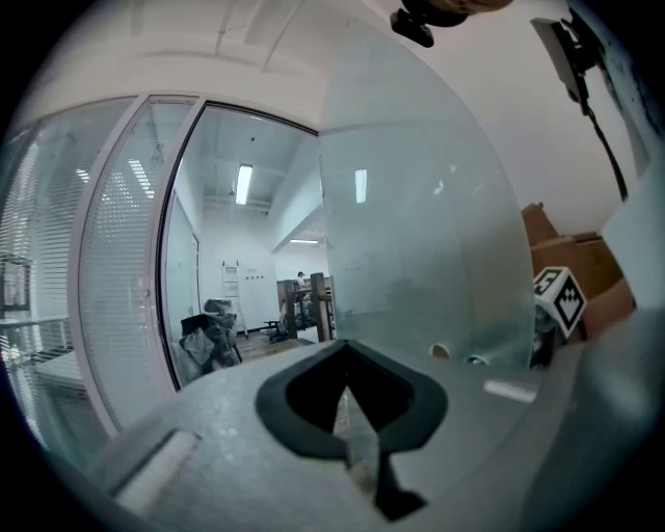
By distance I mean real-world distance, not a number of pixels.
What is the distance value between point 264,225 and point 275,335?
2.887 meters

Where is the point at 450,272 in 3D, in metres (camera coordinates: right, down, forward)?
(0.393, 0.032, 0.474)

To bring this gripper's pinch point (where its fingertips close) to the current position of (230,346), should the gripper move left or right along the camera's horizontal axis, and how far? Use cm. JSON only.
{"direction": "left", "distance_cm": 117.4}

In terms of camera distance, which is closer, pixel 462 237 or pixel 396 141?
pixel 462 237

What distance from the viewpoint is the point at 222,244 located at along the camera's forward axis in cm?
328.2

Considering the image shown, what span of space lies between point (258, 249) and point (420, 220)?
4047 mm

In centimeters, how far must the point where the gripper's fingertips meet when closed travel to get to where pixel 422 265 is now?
55.4

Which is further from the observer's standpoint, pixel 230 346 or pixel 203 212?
pixel 203 212

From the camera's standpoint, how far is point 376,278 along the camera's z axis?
70.2 cm

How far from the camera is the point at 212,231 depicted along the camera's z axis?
316.0cm

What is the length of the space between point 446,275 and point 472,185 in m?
0.371

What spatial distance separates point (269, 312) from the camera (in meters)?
3.669

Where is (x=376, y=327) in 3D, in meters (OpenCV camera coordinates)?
(0.180, 0.295, 0.674)

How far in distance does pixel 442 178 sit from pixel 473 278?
0.423m

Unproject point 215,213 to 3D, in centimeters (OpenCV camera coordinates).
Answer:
(-306.0, -126.1, 325.3)

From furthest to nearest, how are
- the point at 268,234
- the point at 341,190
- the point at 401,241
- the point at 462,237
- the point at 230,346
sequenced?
the point at 268,234, the point at 230,346, the point at 341,190, the point at 401,241, the point at 462,237

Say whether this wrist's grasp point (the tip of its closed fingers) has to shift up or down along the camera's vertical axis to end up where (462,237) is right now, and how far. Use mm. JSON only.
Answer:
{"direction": "up", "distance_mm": 146}

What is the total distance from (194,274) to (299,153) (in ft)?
10.330

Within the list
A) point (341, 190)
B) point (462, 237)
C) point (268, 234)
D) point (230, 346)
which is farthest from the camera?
point (268, 234)

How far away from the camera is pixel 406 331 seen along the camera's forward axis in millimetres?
561

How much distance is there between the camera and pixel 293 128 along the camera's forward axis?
0.889 m

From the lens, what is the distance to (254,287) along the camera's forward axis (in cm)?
357.8

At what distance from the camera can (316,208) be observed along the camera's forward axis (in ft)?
6.589

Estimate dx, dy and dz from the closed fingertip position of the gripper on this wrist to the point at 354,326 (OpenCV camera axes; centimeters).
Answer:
(8.4, 28.0, 67.4)

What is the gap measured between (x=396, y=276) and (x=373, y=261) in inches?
5.88

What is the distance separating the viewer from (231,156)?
219.5 centimetres

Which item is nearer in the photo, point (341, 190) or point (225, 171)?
point (341, 190)
